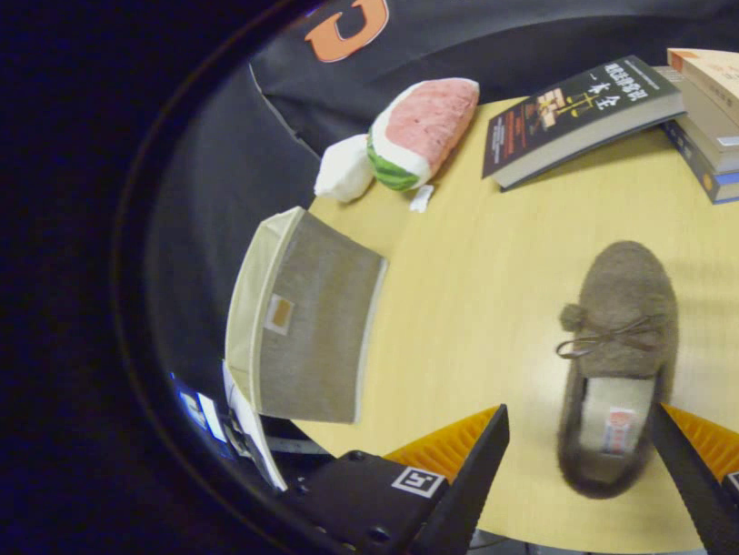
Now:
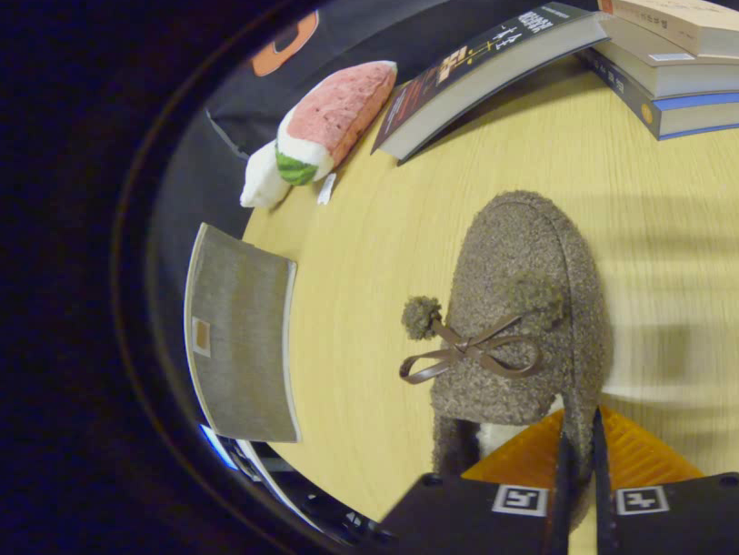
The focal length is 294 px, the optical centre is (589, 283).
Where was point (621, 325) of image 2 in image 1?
[683, 344]
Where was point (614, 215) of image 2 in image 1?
[680, 262]
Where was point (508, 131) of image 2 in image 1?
[600, 181]
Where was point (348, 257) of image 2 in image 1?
[450, 264]
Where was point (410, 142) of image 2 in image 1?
[516, 175]
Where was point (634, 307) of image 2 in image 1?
[692, 333]
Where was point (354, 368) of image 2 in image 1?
[453, 357]
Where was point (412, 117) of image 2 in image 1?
[524, 155]
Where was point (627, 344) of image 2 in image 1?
[685, 358]
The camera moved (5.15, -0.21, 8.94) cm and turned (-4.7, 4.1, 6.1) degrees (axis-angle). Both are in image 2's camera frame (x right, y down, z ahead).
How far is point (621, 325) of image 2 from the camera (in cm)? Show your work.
Same point in image 1: (683, 344)
Lens distortion: too large to triangulate
Depth by eye ≈ 17.9 cm
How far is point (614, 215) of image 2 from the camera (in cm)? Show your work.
Same point in image 1: (680, 262)
Lens distortion: too large to triangulate
Depth by eye ≈ 20.3 cm
